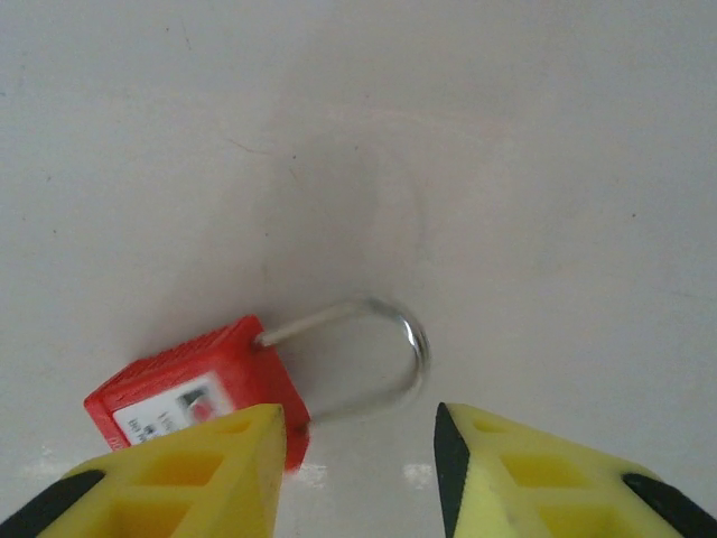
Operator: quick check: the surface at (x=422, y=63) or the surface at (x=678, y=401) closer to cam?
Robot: The surface at (x=422, y=63).
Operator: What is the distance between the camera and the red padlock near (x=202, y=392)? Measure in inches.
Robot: Approximately 4.2 inches.
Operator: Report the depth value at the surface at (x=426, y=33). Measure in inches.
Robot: Approximately 4.7 inches.
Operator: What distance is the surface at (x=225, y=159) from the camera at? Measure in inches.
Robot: Approximately 4.7 inches.
